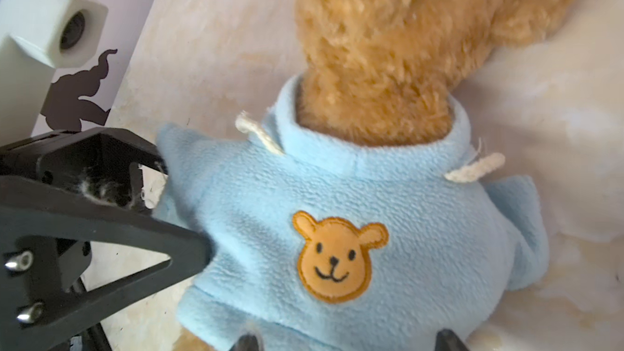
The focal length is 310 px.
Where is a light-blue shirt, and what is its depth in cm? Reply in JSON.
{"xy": [368, 254], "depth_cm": 12.1}
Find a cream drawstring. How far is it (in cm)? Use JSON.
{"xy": [275, 150], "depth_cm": 14.1}
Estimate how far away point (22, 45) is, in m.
0.126
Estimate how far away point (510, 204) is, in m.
0.147
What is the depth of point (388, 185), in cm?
12.6
